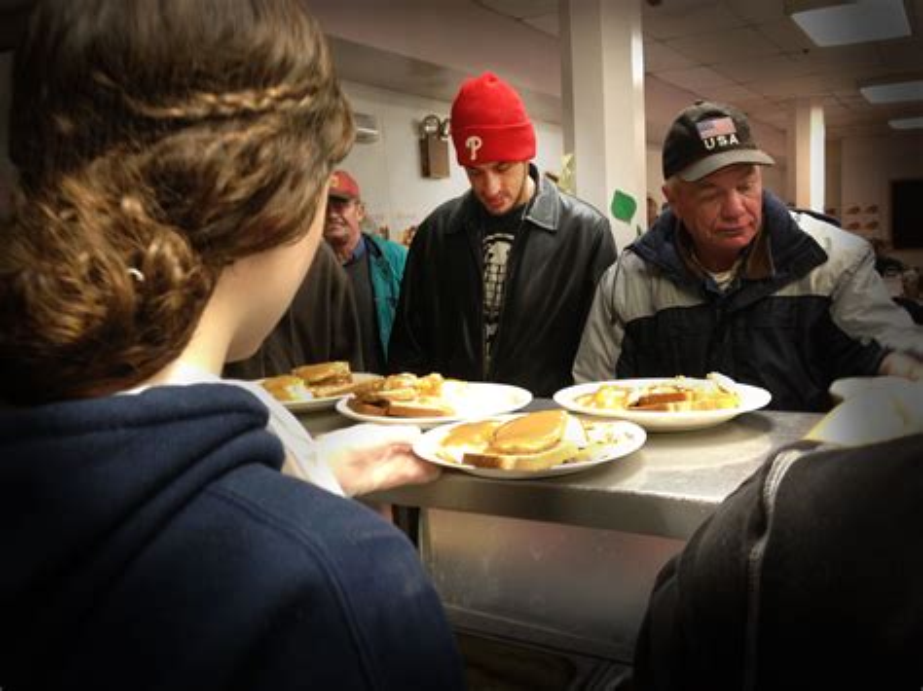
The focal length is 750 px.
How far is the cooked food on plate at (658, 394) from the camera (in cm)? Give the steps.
Edges: (577, 403), (735, 389)
Real span: about 24.2 cm
Apparent span = sqrt((735 - 577)^2 + (403 - 389)^2) = 159 px
Distance from the camera = focal length * real span / apparent span = 750 * 24.2 / 159 = 114.2 cm
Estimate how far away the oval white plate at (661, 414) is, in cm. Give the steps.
Edges: (560, 406), (770, 394)
Real span: about 29.5 cm
Apparent span = sqrt((770 - 560)^2 + (406 - 394)^2) = 210 px
Distance from the camera = focal length * real span / apparent span = 750 * 29.5 / 210 = 105.4 cm
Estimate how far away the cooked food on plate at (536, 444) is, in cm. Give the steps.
Edges: (453, 462), (611, 436)
Real span: about 20.7 cm
Apparent span = sqrt((611 - 453)^2 + (462 - 436)^2) = 160 px
Distance from the camera = focal length * real span / apparent span = 750 * 20.7 / 160 = 97.0 cm
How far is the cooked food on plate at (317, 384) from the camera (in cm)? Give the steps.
Edges: (265, 389), (357, 373)
Real span: about 18.2 cm
Apparent span = sqrt((357 - 265)^2 + (389 - 373)^2) = 93 px
Distance from the camera = focal length * real span / apparent span = 750 * 18.2 / 93 = 146.8 cm
